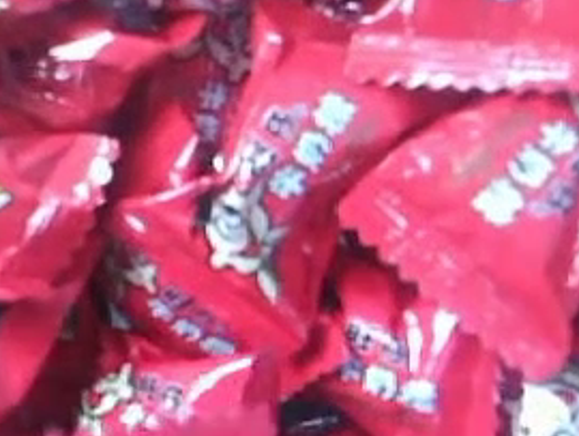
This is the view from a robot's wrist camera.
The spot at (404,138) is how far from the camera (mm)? 132
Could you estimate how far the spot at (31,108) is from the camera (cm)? 12.9
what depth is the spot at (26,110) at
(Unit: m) 0.128
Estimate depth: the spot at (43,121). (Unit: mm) 130
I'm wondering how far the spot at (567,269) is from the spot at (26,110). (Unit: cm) 6.6
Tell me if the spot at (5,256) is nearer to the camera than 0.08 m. no
